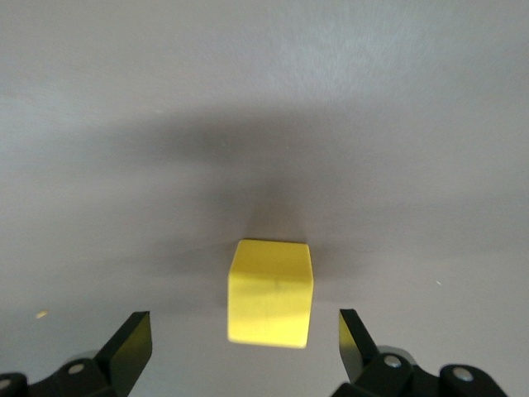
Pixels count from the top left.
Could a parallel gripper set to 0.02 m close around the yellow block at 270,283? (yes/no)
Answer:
No
